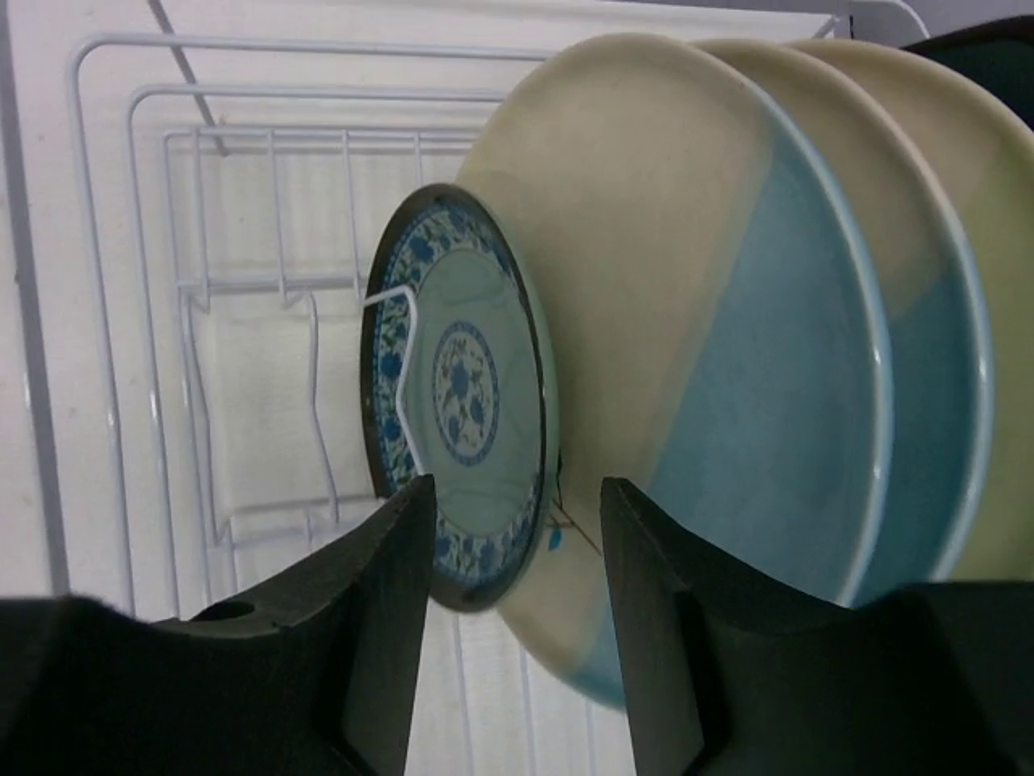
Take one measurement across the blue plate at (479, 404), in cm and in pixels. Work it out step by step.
True span ≈ 14.3 cm
Edges: (441, 184), (476, 608)
Span in the image = sqrt((476 - 441)^2 + (608 - 184)^2) = 425 px
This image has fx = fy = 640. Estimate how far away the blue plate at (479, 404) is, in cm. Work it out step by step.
Distance from the camera = focal length * true span / span in the image = 640 * 14.3 / 425 = 21.5 cm
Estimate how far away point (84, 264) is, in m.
0.267
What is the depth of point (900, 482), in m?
0.142
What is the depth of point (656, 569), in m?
0.089
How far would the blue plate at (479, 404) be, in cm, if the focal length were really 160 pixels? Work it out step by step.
Distance from the camera = focal length * true span / span in the image = 160 * 14.3 / 425 = 5.4 cm
